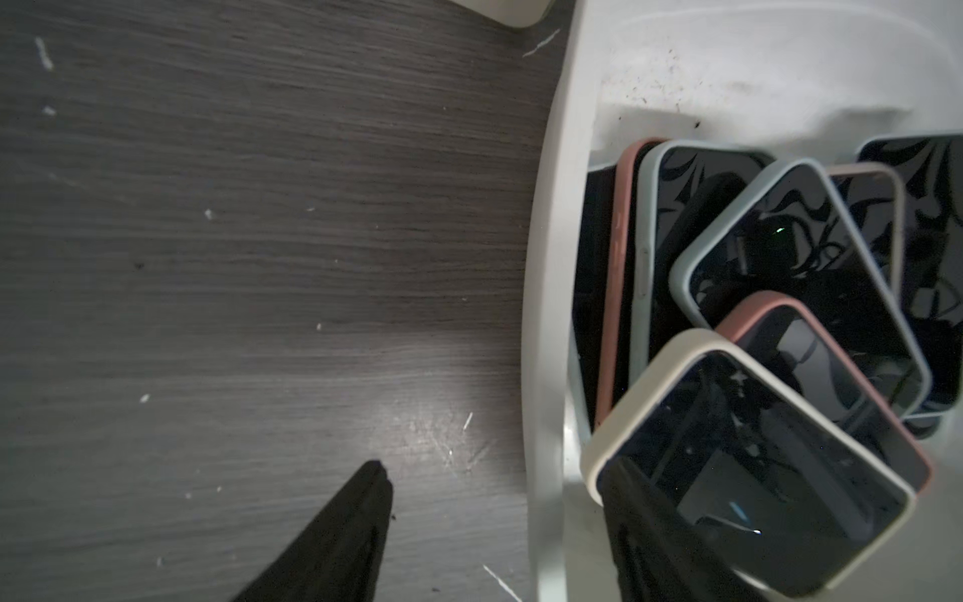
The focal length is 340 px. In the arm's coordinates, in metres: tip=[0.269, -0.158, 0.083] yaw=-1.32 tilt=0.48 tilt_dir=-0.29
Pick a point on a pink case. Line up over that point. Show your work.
Pink case: at (737, 329)
Where the gripper would land: (452, 394)
Offset right in the picture ≈ 0.087 m
Offset up in the picture ≈ 0.037 m
Picture right, in the arm's axes = (cos(yaw), sin(yaw)) = (cos(-1.32), sin(-1.32)) = (0.248, -0.969)
Picture up, in the arm's axes = (-sin(yaw), cos(yaw)) = (0.969, 0.248)
Move = offset right × picture right + offset up × picture up = 0.087 × (0.248, -0.969) + 0.037 × (0.969, 0.248) = (0.057, -0.075) m
Target = tip + move = (0.269, -0.158) + (0.057, -0.075) = (0.326, -0.233) m
Length of the move = √(0.057² + (-0.075)²) = 0.094 m
Lined up already (within 0.02 m)? 0.094 ≥ 0.02, so no
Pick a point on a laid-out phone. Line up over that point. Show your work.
Laid-out phone: at (784, 243)
Where the gripper would land: (452, 394)
Offset right in the picture ≈ 0.121 m
Offset up in the picture ≈ 0.065 m
Picture right, in the arm's axes = (cos(yaw), sin(yaw)) = (cos(-1.32), sin(-1.32)) = (0.248, -0.969)
Picture up, in the arm's axes = (-sin(yaw), cos(yaw)) = (0.969, 0.248)
Move = offset right × picture right + offset up × picture up = 0.121 × (0.248, -0.969) + 0.065 × (0.969, 0.248) = (0.093, -0.101) m
Target = tip + move = (0.269, -0.158) + (0.093, -0.101) = (0.362, -0.259) m
Length of the move = √(0.093² + (-0.101)²) = 0.137 m
Lined up already (within 0.02 m)? 0.137 ≥ 0.02, so no
